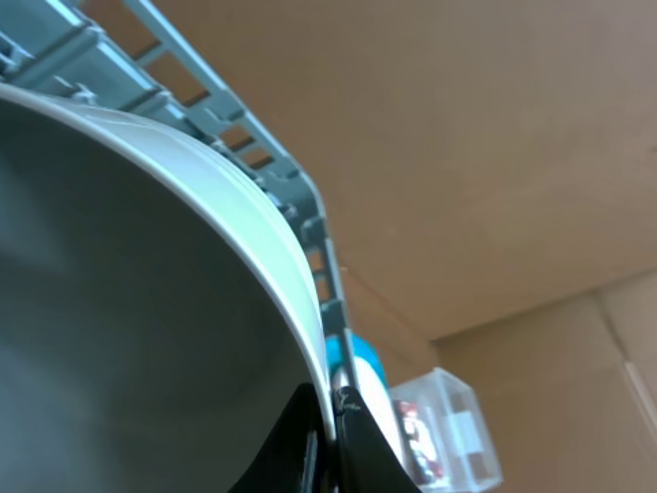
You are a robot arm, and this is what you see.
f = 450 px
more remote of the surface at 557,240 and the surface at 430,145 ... surface at 557,240
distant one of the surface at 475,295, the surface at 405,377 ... surface at 475,295
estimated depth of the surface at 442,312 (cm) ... 114
